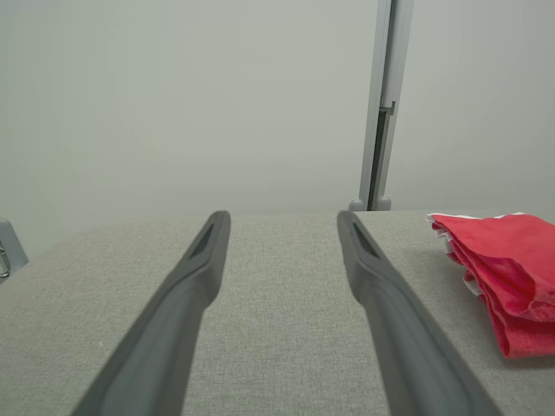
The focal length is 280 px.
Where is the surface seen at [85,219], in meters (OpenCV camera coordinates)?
(-0.555, 0.032, 0.833)

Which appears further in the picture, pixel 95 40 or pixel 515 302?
pixel 95 40

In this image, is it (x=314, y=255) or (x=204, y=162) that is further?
(x=204, y=162)

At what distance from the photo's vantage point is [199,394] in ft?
0.684

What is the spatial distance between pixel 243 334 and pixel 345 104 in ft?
1.985

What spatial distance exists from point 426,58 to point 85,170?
0.919 meters

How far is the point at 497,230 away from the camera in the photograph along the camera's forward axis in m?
0.266

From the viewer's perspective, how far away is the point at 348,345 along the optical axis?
0.771ft

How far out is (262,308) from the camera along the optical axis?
0.278m

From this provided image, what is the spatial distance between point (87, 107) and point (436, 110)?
2.881 ft

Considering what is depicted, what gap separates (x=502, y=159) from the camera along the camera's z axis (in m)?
0.761

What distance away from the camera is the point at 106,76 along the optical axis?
661mm

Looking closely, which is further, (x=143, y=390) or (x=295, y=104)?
(x=295, y=104)

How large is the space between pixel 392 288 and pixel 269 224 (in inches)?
14.69

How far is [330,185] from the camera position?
786 mm

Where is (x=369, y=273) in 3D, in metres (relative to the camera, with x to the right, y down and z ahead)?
(0.025, 0.018, 0.077)

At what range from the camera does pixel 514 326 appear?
0.651ft

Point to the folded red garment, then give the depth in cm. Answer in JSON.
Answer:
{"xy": [536, 278], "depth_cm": 19.0}
